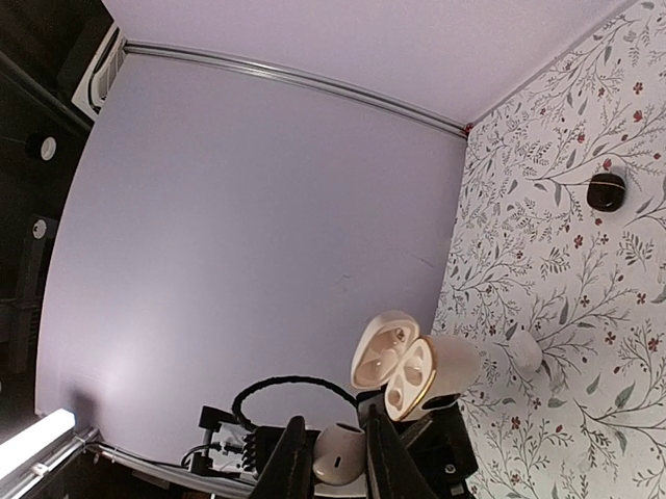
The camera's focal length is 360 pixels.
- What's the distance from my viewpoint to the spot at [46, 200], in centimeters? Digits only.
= 210.8
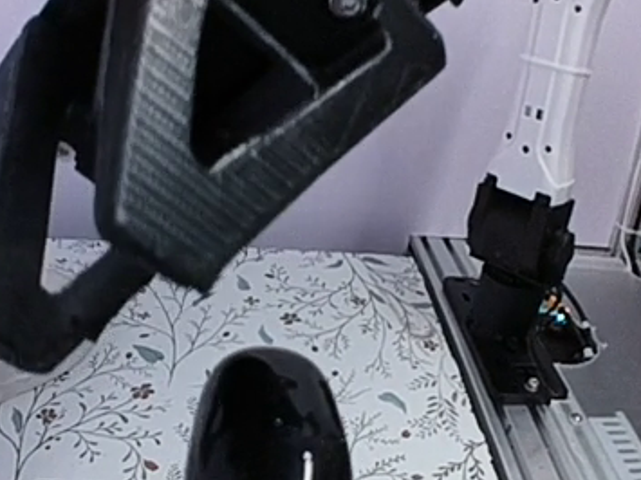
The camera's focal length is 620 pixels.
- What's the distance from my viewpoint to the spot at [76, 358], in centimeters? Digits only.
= 46.9
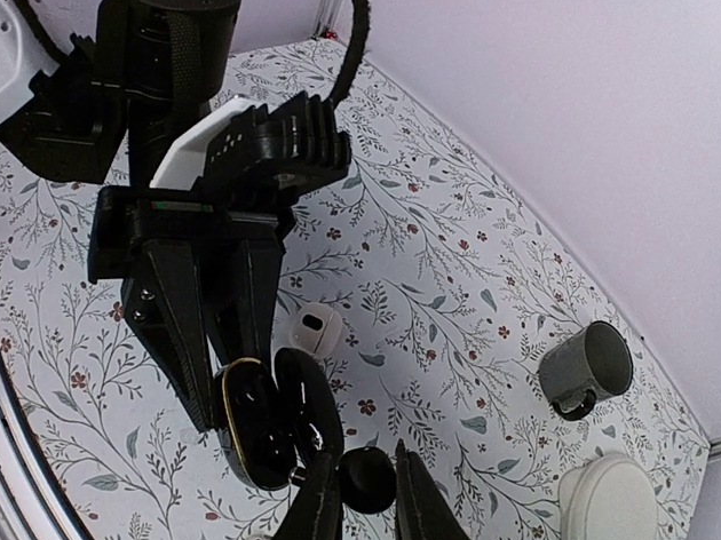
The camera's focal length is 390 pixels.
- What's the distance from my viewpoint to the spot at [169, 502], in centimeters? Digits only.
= 25.5
